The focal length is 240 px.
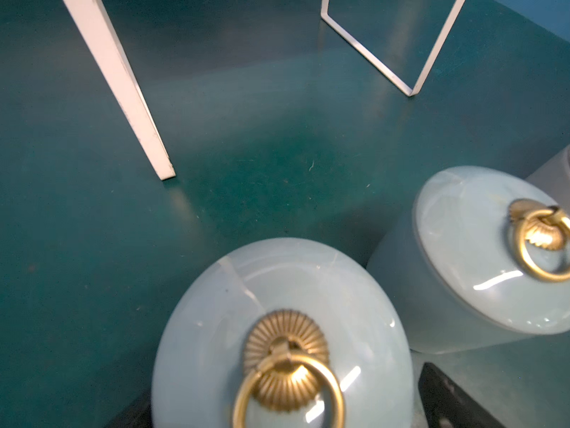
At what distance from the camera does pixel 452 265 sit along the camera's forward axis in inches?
3.26

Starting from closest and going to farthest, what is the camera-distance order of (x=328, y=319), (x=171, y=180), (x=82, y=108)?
(x=328, y=319) → (x=171, y=180) → (x=82, y=108)

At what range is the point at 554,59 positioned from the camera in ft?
1.129

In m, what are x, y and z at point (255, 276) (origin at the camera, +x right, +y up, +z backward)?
(-0.008, -0.017, -0.070)

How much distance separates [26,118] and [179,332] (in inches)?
10.23

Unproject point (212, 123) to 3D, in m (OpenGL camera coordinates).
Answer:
(-0.065, 0.076, -0.229)

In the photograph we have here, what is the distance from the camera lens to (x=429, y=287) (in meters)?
0.092

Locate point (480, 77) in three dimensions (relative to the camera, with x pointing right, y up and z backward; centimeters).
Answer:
(25.3, 16.4, -30.2)

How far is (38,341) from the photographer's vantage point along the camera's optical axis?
0.135 metres

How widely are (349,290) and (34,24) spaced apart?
16.66 inches

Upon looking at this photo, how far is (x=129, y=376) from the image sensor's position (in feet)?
0.420

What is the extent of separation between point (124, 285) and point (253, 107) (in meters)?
0.179

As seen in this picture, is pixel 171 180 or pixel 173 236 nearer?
pixel 173 236

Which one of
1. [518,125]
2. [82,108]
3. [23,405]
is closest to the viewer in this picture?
[23,405]

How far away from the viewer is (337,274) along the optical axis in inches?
2.85

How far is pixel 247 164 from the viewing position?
20.7 centimetres

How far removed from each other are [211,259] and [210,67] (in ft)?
0.683

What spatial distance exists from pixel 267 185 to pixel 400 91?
202 mm

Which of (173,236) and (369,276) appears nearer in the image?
(369,276)

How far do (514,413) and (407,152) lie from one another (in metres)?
0.192

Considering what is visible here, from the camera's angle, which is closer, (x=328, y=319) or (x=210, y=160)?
(x=328, y=319)

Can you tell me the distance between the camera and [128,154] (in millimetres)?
204

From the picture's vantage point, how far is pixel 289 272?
0.232 ft
